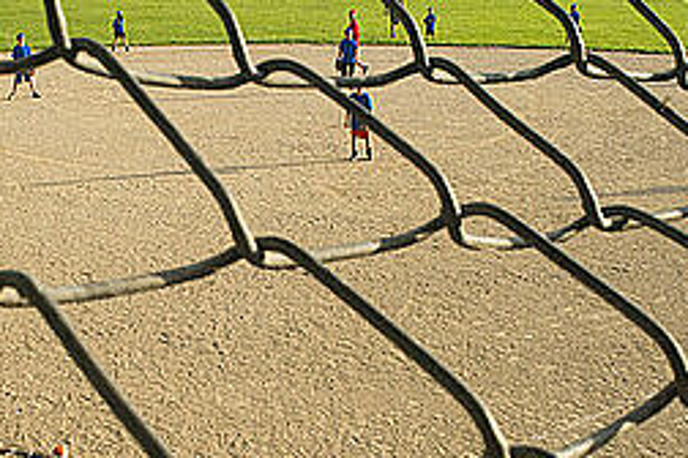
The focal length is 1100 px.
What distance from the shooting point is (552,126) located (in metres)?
15.4

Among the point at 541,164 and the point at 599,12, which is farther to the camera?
the point at 599,12

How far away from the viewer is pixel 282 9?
117ft

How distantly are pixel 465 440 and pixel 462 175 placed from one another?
686 cm

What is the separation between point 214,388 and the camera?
20.5 feet

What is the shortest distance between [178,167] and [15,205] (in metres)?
2.47

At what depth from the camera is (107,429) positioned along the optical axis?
5.67 m

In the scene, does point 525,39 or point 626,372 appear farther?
point 525,39

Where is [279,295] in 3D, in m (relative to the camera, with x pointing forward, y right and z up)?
(7.91, -0.46, -0.48)

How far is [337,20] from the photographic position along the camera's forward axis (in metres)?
31.6

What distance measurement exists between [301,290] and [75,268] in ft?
6.85

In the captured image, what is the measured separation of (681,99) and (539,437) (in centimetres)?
1343

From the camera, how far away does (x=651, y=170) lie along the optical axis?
1281 centimetres

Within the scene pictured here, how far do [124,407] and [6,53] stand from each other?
77.2 ft

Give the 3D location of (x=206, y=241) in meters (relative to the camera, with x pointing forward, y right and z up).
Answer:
(9.72, -1.22, -0.11)

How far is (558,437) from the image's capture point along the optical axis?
18.7 feet

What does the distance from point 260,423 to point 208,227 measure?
15.2 feet

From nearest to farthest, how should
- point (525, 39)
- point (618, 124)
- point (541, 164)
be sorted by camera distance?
point (541, 164) → point (618, 124) → point (525, 39)

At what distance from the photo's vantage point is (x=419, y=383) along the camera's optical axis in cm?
644

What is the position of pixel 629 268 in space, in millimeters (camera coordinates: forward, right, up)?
(9056, 2220, -332)

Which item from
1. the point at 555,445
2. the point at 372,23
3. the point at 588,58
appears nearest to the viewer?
the point at 588,58

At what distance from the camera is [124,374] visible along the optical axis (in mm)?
6458
